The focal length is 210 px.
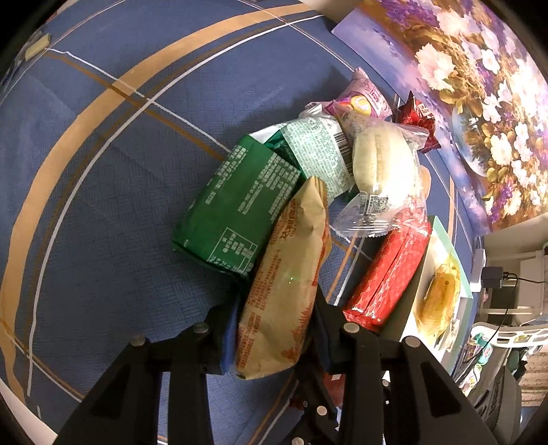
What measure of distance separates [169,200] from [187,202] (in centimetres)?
1.1

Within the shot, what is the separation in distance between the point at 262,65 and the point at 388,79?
24.2 centimetres

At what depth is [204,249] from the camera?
98mm

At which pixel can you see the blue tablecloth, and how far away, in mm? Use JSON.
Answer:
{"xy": [102, 171], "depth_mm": 96}

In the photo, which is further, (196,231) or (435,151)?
(435,151)

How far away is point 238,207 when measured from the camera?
0.106m

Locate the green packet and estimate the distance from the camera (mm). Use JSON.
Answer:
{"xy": [236, 208], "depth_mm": 105}

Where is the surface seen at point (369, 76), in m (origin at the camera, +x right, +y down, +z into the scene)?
(0.144, -0.236, 0.224)

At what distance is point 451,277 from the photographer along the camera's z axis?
186 mm

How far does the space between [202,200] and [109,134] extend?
0.090 m

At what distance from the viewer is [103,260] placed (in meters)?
0.094

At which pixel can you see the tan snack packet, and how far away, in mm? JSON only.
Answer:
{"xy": [287, 283], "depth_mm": 92}

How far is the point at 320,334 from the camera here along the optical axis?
0.266 ft

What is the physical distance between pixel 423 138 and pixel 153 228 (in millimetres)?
208

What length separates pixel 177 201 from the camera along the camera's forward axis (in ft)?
0.381

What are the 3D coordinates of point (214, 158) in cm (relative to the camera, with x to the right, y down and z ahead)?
(-3.8, -5.0, 12.7)

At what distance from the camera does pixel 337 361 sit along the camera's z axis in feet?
0.210

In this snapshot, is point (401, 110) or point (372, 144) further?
point (401, 110)

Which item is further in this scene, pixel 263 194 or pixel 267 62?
pixel 267 62

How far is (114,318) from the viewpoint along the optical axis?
0.304 ft
